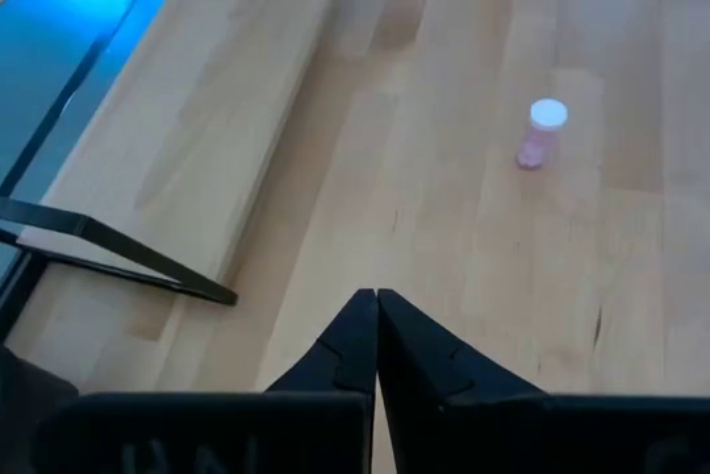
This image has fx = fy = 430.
Prompt: How much do the fingers need to go left or right to get in line with the pink bottle? No need to be exact.
Response: right: 15cm

Prompt: How far forward must the end effector still travel before its fingertips draw level with the pink bottle? No need to be exact.
Response: approximately 24cm

Prompt: In the picture from the camera on the wrist, what's the up/down difference between the pink bottle and the gripper's direction line? No need to be exact.
Response: up: 4cm

